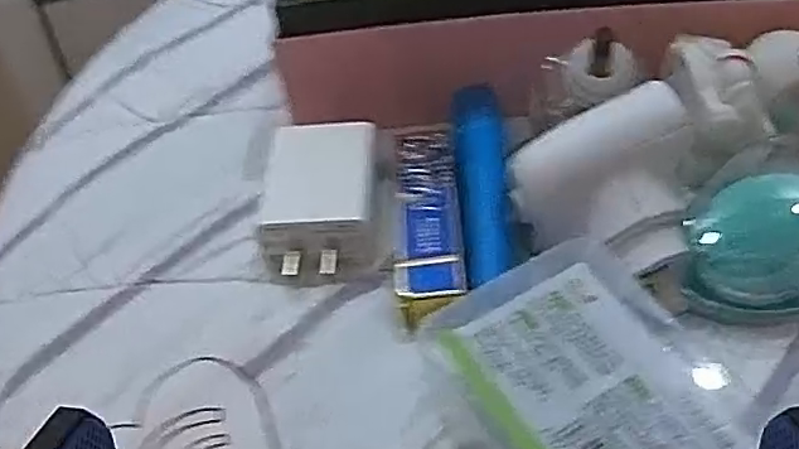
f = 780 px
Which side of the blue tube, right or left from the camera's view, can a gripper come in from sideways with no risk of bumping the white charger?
right
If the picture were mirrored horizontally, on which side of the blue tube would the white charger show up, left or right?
right
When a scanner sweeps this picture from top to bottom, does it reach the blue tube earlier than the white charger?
yes
